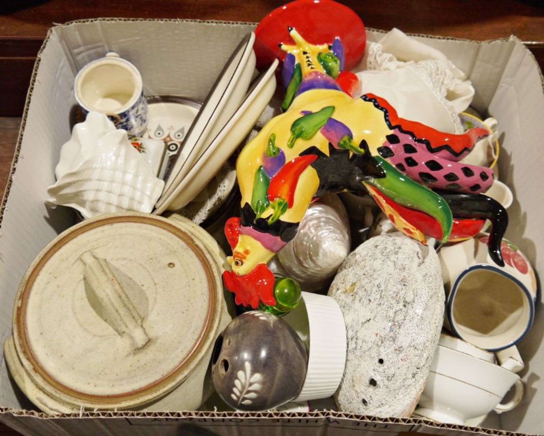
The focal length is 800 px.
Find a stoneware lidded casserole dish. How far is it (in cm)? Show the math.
Location: (118, 316)
Edge pixels: (14, 376), (216, 260)
Span in pixels = √((216 - 14)² + (376 - 260)²) = 233 px
Actual span ≈ 23.3 cm
Depth = focal length × actual span / span in pixels = 800 × 23.3 / 233 = 80.0 cm
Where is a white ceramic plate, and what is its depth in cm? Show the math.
Location: (214, 110)
Edge pixels: (158, 207), (254, 35)
Span in pixels = √((254 - 158)² + (207 - 35)²) = 197 px
Actual span ≈ 21.5 cm
Depth = focal length × actual span / span in pixels = 800 × 21.5 / 197 = 87.3 cm
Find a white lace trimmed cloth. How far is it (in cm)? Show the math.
Location: (416, 80)
Edge pixels: (367, 48), (462, 111)
Span in pixels = √((462 - 367)² + (111 - 48)²) = 114 px
Actual span ≈ 13.6 cm
Depth = focal length × actual span / span in pixels = 800 × 13.6 / 114 = 95.4 cm
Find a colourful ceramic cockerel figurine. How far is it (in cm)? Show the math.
Location: (352, 164)
Edge pixels: (237, 173), (491, 171)
Span in pixels = √((491 - 237)² + (173 - 171)²) = 254 px
Actual span ≈ 26.6 cm
Depth = focal length × actual span / span in pixels = 800 × 26.6 / 254 = 83.8 cm
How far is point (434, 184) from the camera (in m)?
0.853
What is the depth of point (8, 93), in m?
1.110
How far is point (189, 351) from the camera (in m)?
0.788
